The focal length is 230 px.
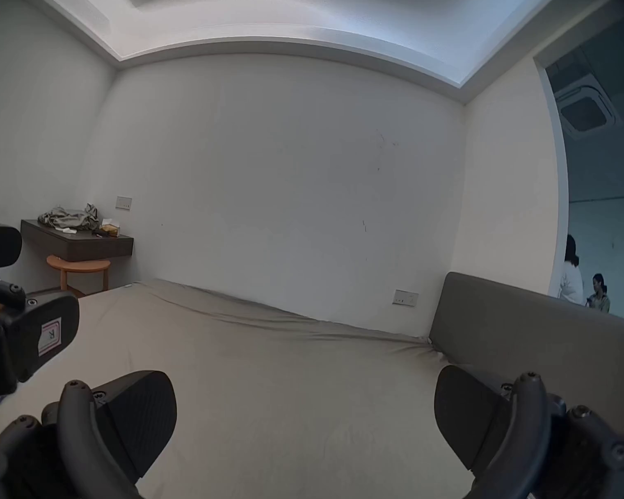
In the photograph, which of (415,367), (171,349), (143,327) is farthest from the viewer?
(415,367)

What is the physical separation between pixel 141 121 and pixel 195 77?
0.567 m

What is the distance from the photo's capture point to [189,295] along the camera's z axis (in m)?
1.296

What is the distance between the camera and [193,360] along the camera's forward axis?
0.682 meters

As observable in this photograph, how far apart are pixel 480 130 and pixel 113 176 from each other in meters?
2.849

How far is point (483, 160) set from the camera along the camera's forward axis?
1.231 metres

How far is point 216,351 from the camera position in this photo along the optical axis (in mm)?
787

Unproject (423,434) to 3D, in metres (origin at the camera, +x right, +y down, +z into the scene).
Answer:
(0.352, 0.562, 0.516)

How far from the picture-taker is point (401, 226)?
57.50 inches

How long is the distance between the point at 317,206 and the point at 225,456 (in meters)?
1.331

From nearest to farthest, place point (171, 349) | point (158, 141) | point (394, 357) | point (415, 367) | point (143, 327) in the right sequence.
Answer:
point (171, 349) < point (143, 327) < point (415, 367) < point (394, 357) < point (158, 141)

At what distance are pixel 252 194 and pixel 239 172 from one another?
0.581 ft

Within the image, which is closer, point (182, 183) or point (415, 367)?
point (415, 367)

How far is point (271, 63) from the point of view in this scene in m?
1.397

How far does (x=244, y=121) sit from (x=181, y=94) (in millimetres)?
665

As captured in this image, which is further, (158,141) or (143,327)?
(158,141)

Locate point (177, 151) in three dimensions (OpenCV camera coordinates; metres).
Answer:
(-0.962, -0.723, 1.417)

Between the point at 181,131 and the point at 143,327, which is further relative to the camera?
the point at 181,131

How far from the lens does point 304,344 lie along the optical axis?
1.053m

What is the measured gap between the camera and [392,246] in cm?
146.5

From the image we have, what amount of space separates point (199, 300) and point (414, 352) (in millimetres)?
1308

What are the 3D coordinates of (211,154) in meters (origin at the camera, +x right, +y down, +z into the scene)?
(-0.682, -0.656, 1.423)

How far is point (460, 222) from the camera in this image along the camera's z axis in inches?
57.24
